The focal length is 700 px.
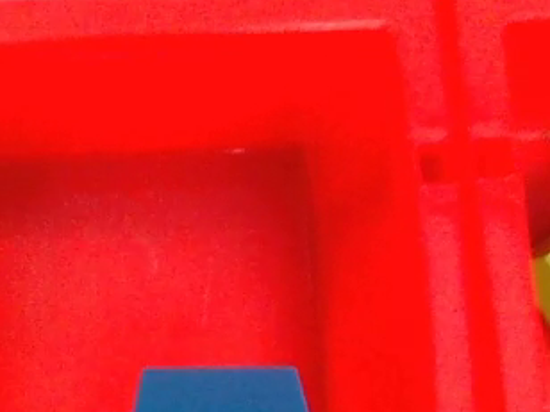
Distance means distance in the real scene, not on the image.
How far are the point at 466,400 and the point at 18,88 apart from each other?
100 millimetres

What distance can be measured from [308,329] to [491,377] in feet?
0.255

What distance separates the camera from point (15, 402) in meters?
0.177

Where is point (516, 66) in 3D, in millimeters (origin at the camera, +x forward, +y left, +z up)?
(151, -49, 28)

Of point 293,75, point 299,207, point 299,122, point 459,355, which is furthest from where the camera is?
point 299,207

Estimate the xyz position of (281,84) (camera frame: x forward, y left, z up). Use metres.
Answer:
(0.147, -0.001, 0.025)

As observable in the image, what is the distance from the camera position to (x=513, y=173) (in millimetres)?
128

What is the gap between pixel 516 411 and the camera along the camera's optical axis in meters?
0.121

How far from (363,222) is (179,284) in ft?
0.201

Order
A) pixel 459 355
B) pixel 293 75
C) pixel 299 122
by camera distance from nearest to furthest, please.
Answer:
pixel 459 355, pixel 293 75, pixel 299 122

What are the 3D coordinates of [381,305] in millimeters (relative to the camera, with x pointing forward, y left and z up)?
(143, -21, -20)

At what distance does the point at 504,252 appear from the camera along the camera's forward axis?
0.125 metres

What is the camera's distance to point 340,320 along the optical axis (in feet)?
0.565

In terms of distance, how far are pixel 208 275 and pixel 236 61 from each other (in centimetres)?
7.5

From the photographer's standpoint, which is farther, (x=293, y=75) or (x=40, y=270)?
(x=40, y=270)

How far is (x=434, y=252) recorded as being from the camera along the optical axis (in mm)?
124

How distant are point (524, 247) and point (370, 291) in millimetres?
35

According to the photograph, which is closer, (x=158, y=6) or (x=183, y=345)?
(x=158, y=6)

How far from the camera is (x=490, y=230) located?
0.412ft

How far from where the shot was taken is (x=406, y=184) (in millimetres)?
129

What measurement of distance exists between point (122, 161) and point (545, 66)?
10.7cm

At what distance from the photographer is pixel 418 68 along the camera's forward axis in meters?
0.129
